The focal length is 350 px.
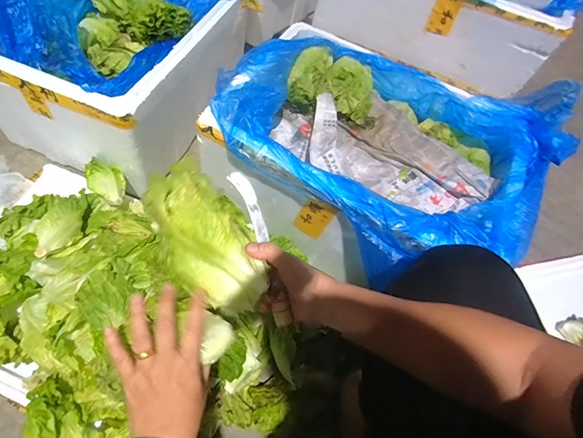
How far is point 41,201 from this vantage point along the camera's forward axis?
27.57 inches

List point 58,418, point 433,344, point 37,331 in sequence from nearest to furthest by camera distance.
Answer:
point 433,344
point 58,418
point 37,331

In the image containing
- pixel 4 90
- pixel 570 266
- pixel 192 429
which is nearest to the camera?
pixel 192 429

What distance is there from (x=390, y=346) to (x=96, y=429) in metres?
0.487

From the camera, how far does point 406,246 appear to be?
60.2cm

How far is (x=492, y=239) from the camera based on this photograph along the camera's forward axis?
2.033ft

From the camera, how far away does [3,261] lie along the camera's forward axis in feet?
1.904

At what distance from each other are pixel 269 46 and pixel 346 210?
42.3 cm

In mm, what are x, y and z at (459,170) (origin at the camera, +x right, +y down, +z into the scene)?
(348, -103, 779)

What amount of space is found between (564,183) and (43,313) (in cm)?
151.9

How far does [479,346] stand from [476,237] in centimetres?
29.2

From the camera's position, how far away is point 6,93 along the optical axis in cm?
68.2

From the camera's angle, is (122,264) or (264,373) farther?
(264,373)

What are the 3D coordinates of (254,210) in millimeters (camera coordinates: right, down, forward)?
(-51, -11, 468)

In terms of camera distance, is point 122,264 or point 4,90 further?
point 4,90

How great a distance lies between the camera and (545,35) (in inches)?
33.09

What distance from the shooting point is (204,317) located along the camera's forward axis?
38.8cm

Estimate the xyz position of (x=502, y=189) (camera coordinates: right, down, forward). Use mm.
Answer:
(393, -57, 706)

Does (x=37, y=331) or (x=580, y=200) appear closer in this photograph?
(x=37, y=331)

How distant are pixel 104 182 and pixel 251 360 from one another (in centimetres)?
48.0

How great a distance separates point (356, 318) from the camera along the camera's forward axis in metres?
0.411

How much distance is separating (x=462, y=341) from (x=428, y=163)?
499 millimetres

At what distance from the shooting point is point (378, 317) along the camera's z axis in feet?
1.318
